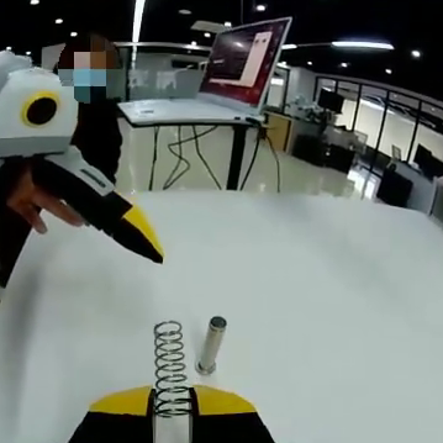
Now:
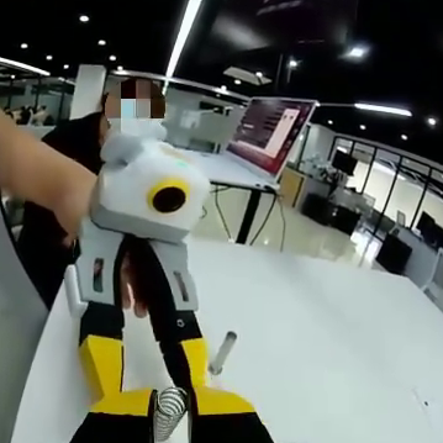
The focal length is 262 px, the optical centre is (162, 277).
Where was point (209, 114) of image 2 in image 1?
[184, 71]
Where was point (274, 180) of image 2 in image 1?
[256, 112]
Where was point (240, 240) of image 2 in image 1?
[230, 186]
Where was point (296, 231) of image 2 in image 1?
[291, 174]
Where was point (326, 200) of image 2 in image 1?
[317, 140]
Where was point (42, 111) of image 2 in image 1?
hidden
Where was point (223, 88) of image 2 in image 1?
[194, 43]
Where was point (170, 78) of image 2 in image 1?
[138, 42]
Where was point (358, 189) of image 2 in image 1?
[348, 127]
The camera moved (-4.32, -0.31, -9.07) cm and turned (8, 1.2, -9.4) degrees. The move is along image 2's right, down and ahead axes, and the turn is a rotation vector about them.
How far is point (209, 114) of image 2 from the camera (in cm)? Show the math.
In image 1: (184, 71)
Lens distortion: too large to triangulate
Estimated depth ≈ 453.1 cm
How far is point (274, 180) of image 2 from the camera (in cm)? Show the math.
In image 1: (256, 112)
Lens distortion: too large to triangulate
Estimated depth ≈ 54.3 cm
